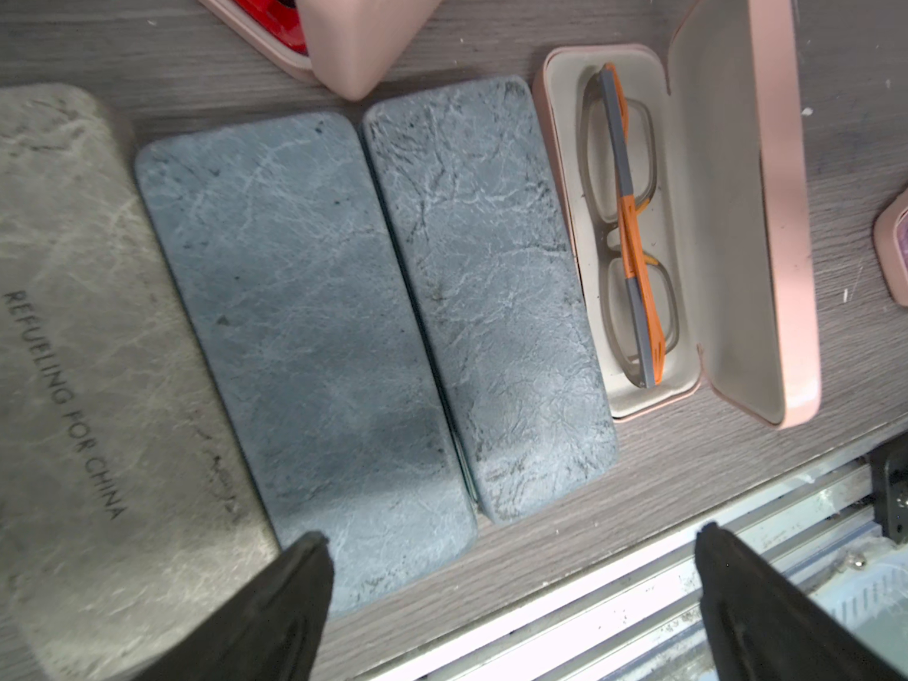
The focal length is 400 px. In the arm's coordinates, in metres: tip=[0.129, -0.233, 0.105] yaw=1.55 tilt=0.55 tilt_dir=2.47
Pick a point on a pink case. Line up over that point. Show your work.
Pink case: at (358, 26)
Where the gripper would land: (455, 471)
Error right in the image ≈ -0.032 m
Error up in the image ≈ 0.124 m
Image right, in the arm's axes = (cos(yaw), sin(yaw)) = (cos(1.55), sin(1.55)) = (0.021, 1.000)
Image up, in the arm's axes = (-sin(yaw), cos(yaw)) = (-1.000, 0.021)
Move = error right × image right + error up × image up = -0.032 × (0.021, 1.000) + 0.124 × (-1.000, 0.021) = (-0.125, -0.029) m
New position = tip + move = (0.129, -0.233) + (-0.125, -0.029) = (0.004, -0.262) m
Length of the move = √((-0.125)² + (-0.029)²) = 0.128 m
Lined up already (within 0.02 m)? 0.128 ≥ 0.02, so no
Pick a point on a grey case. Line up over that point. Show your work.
Grey case: at (457, 148)
Where the gripper would land: (455, 471)
Error right in the image ≈ 0.002 m
Error up in the image ≈ 0.111 m
Image right, in the arm's axes = (cos(yaw), sin(yaw)) = (cos(1.55), sin(1.55)) = (0.021, 1.000)
Image up, in the arm's axes = (-sin(yaw), cos(yaw)) = (-1.000, 0.021)
Move = error right × image right + error up × image up = 0.002 × (0.021, 1.000) + 0.111 × (-1.000, 0.021) = (-0.111, 0.004) m
New position = tip + move = (0.129, -0.233) + (-0.111, 0.004) = (0.018, -0.229) m
Length of the move = √((-0.111)² + 0.004²) = 0.111 m
Lined up already (within 0.02 m)? 0.111 ≥ 0.02, so no
